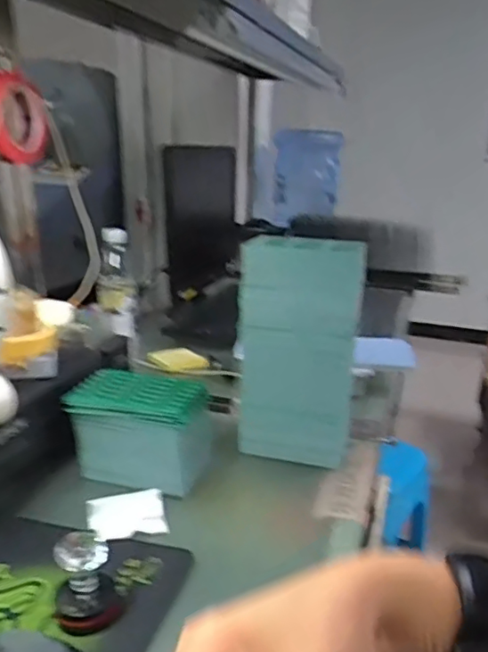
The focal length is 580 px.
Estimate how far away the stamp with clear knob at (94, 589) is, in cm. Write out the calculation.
Edges: (88, 530), (88, 635)
True span: about 8.8 cm
Apparent span = 635 - 530 = 105 px
Depth = focal length * true span / apparent span = 580 * 8.8 / 105 = 48.6 cm
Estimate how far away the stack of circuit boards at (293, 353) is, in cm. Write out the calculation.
Edges: (305, 238), (286, 461)
True span: about 28.0 cm
Apparent span = sqrt((305 - 286)^2 + (461 - 238)^2) = 224 px
Depth = focal length * true span / apparent span = 580 * 28.0 / 224 = 72.5 cm
